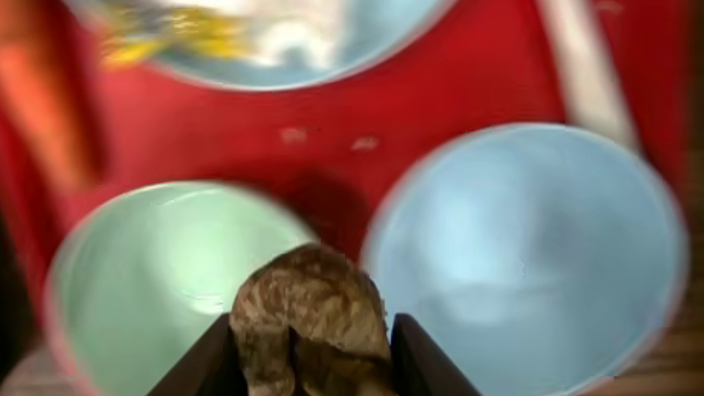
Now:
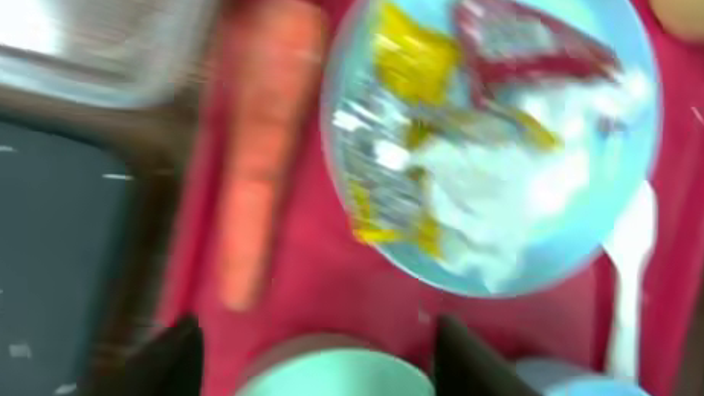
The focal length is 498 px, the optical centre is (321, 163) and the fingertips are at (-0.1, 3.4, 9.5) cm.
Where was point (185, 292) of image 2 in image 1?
[30, 198]
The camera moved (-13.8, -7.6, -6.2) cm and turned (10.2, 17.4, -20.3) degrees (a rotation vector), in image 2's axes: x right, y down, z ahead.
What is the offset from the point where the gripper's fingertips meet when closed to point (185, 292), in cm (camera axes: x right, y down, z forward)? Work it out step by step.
In image 1: (30, 198)
Lens distortion: small
With the camera's turn undone = (30, 198) rotated by (-10.2, -17.4, 20.3) degrees = (-238, 143)
Shift in x = -238 - 185 = -423 px
Pixels from centre = -238 - 321 = -559 px
Depth = (focal length * move right - pixels from centre * move ahead) / shift = (498 * (-13.8) - (-559) * (-6.2)) / (-423) = (-6872.4 - 3465.8) / (-423) = -10338.2 / (-423) = 24.4 cm
Right of the camera = (x - centre x) * depth / focal length = (185 - 321) * 24.4 / 498 = -6.7 cm
Down from the camera = (y - centre y) * depth / focal length = (292 - 163) * 24.4 / 498 = 6.3 cm
From the fingertips = (right, down, depth) - fingertips = (-6.7, 6.3, 24.4) - (-0.1, 3.4, 9.5) = (-6.6, 2.9, 14.9) cm
Between the fingers? no
